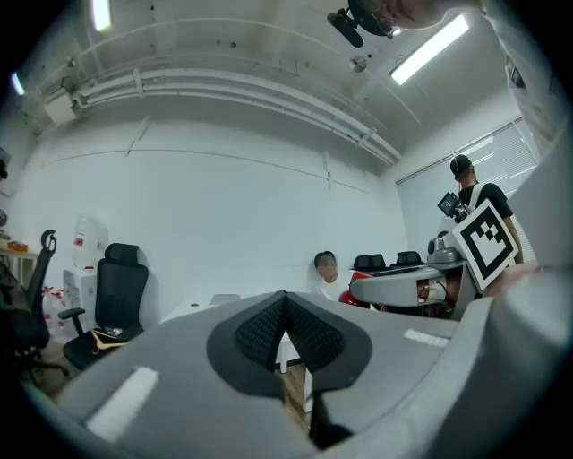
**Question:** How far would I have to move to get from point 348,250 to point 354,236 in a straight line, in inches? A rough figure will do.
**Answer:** 9 in

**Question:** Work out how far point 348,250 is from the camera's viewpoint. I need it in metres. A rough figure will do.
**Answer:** 1.59 m

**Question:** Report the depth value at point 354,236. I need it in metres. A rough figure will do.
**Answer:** 1.69 m

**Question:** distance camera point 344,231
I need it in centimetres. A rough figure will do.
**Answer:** 164 cm

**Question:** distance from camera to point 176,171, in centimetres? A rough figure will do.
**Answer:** 105 cm

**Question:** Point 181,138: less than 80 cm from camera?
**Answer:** no

